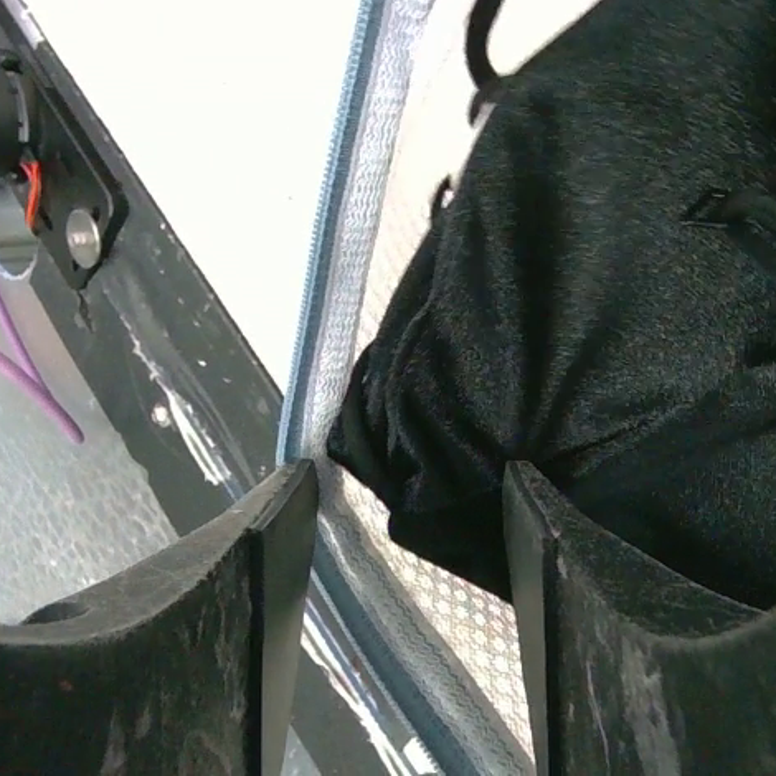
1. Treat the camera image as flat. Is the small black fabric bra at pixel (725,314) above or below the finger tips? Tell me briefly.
The small black fabric bra at pixel (725,314) appears above the finger tips in the camera image.
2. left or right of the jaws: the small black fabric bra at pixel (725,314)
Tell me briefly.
Right, I think.
